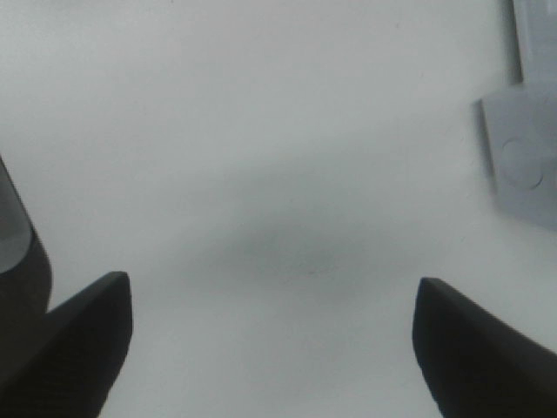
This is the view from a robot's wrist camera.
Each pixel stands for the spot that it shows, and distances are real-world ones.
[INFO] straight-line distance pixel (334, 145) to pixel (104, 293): 22.7 centimeters
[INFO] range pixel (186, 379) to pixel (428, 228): 21.3 centimeters
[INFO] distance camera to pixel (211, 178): 29.3 centimeters
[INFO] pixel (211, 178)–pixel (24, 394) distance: 22.9 centimeters
